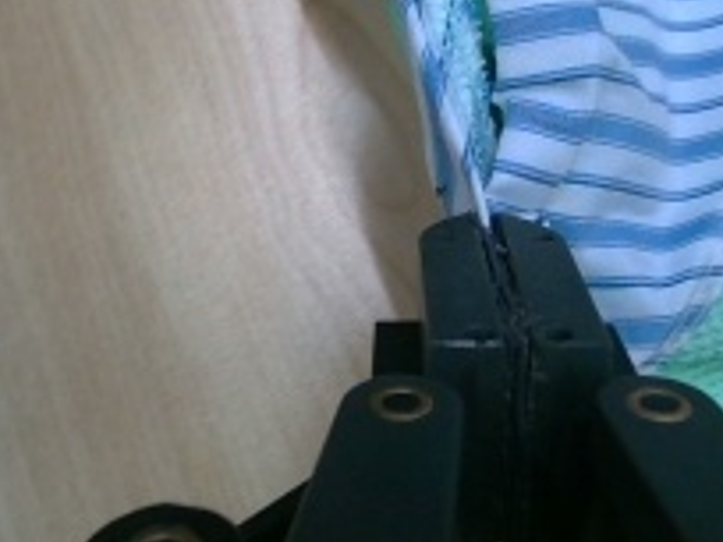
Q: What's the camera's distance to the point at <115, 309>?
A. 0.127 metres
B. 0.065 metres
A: A
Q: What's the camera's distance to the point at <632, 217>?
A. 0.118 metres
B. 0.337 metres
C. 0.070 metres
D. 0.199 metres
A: A
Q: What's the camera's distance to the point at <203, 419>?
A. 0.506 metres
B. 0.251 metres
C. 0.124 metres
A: C
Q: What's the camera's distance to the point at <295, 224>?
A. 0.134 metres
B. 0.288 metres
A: A
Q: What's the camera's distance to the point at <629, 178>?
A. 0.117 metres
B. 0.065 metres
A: A
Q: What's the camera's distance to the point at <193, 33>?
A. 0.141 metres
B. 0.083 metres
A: A
